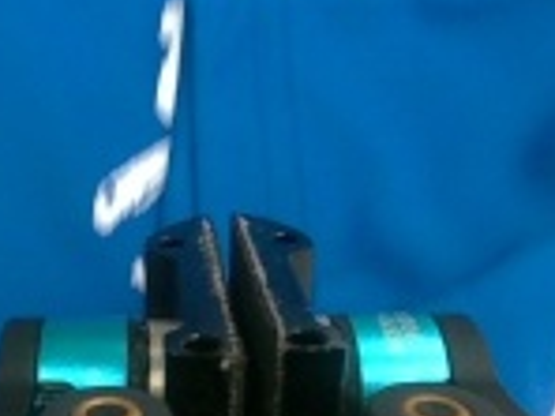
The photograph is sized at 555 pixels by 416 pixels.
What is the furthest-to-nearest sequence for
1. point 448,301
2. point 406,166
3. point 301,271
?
point 406,166
point 448,301
point 301,271

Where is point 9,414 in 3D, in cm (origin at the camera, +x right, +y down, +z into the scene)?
(-2.7, 2.1, 7.8)

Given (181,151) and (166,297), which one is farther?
(181,151)

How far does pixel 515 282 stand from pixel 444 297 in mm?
11

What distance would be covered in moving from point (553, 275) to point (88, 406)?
0.098 meters

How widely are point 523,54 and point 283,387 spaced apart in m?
0.116

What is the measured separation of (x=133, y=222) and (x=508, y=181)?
0.227 ft

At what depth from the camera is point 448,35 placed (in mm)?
178

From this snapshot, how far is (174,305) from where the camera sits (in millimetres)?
104

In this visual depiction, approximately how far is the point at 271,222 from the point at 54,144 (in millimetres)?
59

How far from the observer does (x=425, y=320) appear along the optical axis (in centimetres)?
9.3

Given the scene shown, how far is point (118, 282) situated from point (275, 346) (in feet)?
0.207

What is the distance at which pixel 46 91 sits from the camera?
0.160 metres

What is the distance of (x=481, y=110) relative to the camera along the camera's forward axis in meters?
0.168

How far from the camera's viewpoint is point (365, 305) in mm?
139

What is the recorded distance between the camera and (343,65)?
17.1 cm

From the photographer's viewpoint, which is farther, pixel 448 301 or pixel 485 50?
pixel 485 50

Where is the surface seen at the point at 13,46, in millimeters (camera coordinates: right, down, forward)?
(-54, -33, 165)

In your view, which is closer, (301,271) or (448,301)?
(301,271)

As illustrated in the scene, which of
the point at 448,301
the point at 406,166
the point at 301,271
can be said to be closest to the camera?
the point at 301,271

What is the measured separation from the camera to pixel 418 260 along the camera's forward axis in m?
0.149

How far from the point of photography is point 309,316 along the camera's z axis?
0.088 metres

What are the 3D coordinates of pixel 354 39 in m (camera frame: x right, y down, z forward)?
(0.015, -0.034, 0.175)
